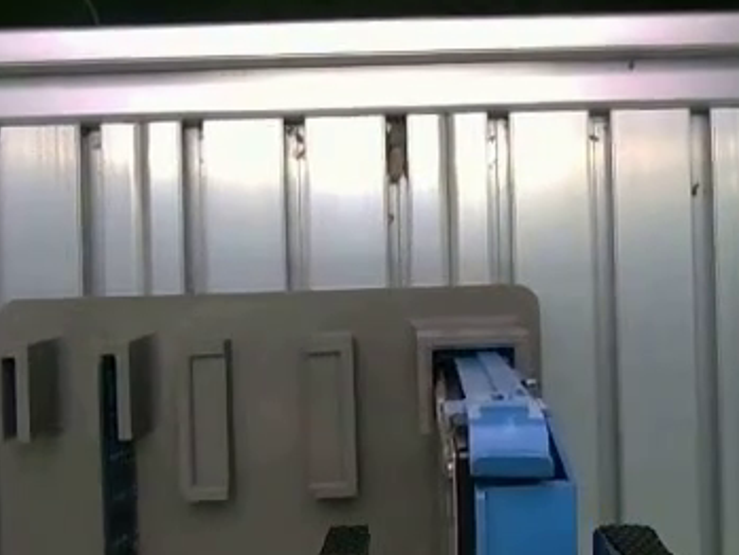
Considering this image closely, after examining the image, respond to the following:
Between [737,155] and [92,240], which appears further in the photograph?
[92,240]

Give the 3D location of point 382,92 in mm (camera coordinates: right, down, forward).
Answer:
(5, -73, 327)

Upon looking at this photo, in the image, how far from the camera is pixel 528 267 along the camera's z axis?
325mm

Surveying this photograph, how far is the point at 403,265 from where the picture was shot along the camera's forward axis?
331mm

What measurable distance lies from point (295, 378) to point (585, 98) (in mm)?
155

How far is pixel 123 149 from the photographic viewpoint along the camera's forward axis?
0.333 metres

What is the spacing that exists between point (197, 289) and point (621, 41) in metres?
0.192

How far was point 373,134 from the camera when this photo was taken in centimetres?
32.7

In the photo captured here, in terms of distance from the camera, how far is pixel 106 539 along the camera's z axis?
0.997 feet

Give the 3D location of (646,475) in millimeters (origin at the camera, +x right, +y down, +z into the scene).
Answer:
(108, 77, 324)

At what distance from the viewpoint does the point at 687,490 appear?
1.062ft

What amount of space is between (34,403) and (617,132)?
0.239 m

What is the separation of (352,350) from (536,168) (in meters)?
0.100

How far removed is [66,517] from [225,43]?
0.191 metres

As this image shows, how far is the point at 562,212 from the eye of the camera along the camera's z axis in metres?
0.324

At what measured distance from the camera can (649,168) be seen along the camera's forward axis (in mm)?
321

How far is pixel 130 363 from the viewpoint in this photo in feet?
1.003

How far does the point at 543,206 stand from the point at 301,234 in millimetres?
95

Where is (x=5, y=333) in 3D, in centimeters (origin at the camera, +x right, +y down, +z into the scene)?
(-13.8, 2.1, 33.1)
